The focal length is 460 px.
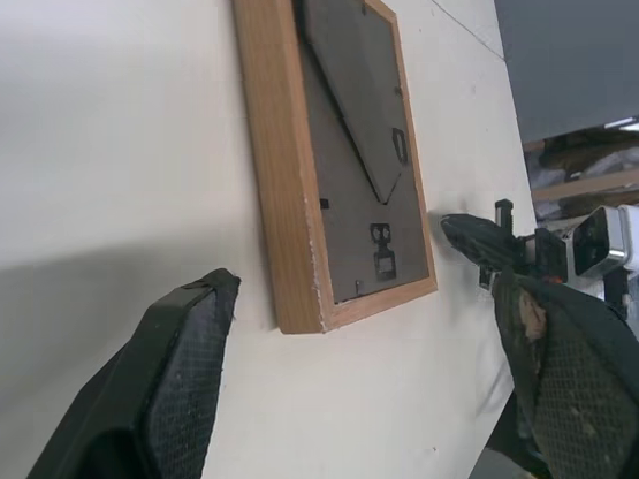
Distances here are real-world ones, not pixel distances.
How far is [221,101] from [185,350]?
112 millimetres

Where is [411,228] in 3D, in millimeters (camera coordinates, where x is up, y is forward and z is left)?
(6, 237, -48)

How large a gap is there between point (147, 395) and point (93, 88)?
94mm

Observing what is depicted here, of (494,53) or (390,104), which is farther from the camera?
(494,53)

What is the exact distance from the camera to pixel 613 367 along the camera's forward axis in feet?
0.201

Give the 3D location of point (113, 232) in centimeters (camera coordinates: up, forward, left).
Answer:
(0.2, 11.8, 5.4)

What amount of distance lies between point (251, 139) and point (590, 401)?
0.139 metres

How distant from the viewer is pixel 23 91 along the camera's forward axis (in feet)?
0.352

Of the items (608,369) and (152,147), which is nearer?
(608,369)

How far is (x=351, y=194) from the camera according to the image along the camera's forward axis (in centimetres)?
18.5

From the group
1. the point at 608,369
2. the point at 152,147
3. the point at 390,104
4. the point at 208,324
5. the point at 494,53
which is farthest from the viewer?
the point at 494,53

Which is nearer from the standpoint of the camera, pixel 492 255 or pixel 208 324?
pixel 208 324

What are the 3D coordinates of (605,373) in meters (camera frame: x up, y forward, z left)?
(-0.019, 0.062, -0.040)

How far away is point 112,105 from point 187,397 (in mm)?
89

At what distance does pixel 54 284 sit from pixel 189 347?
2.01 inches

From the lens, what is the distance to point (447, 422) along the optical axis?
29.8 centimetres

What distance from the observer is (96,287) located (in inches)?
4.41

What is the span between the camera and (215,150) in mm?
156

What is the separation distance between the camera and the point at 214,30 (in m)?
0.165

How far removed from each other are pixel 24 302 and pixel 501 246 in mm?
294

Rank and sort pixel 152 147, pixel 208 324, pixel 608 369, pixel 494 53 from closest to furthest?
pixel 608 369, pixel 208 324, pixel 152 147, pixel 494 53

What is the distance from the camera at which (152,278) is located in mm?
125

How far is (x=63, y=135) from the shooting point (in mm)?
113
